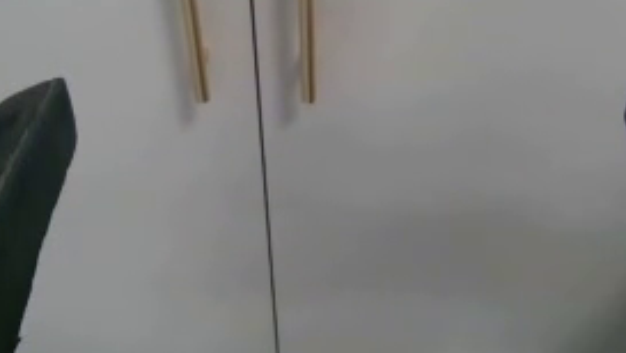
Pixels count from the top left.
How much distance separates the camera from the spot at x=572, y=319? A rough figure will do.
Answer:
about 860 mm
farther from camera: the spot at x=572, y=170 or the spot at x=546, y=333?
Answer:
the spot at x=546, y=333
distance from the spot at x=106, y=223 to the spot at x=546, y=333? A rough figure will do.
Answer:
about 512 mm
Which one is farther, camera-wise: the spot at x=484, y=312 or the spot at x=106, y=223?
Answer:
the spot at x=484, y=312
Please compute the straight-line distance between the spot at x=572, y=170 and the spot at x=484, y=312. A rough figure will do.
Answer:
about 233 mm
